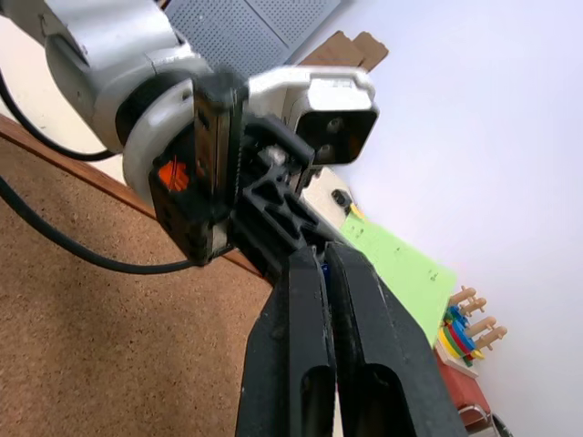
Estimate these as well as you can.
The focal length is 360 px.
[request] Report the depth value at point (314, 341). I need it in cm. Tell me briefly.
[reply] Looking through the camera, point (314, 341) is about 6cm away.
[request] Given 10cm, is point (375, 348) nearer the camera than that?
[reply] yep
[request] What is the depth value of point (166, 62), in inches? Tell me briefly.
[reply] The distance from the camera to point (166, 62) is 6in.
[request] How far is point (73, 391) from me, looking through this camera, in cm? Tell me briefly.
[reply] From the lens, point (73, 391) is about 17cm away.
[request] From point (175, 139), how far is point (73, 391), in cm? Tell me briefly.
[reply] The distance of point (175, 139) from point (73, 391) is about 13cm.
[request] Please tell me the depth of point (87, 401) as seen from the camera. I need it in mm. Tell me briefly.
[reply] The camera sees point (87, 401) at a depth of 168mm.
